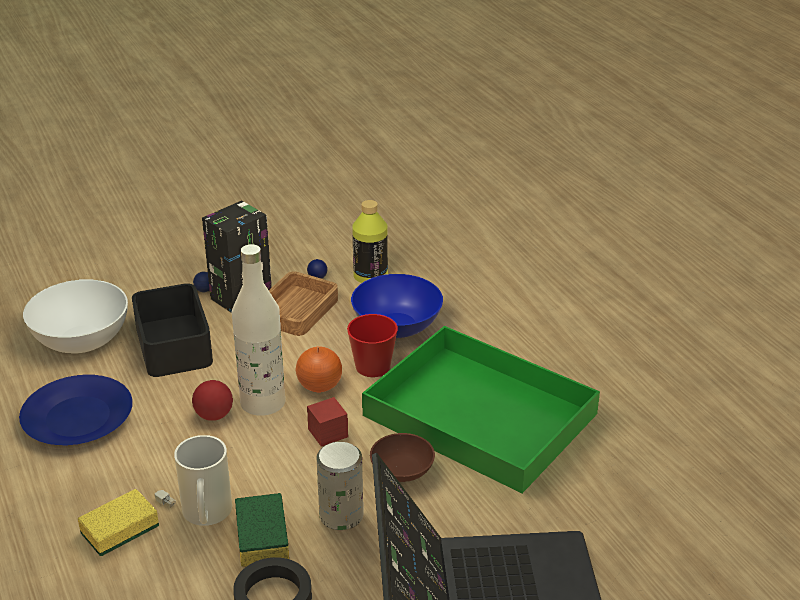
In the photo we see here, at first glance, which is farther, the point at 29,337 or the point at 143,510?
the point at 29,337

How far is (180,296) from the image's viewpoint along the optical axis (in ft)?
7.183

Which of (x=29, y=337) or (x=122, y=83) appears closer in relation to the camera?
(x=29, y=337)

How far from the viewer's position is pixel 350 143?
2.802m

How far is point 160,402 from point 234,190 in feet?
2.405

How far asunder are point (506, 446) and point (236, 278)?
60.8 centimetres

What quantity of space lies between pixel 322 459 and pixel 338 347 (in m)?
0.451

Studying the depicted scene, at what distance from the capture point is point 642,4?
139.99 inches

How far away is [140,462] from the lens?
188.6 centimetres

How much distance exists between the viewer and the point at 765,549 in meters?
1.734

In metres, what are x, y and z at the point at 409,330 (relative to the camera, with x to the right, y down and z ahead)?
(0.017, 0.054, 2.110)

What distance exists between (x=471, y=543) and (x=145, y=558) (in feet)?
1.544

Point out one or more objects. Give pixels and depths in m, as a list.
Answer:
- ball [212,400]: 1.929 m
- cup [372,343]: 2.010 m

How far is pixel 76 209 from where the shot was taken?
2545mm

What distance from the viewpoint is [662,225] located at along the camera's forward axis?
249.3 cm

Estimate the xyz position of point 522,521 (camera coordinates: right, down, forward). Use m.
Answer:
(0.183, 0.331, 1.780)

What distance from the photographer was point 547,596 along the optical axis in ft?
5.394

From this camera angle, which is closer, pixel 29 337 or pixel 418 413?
pixel 418 413
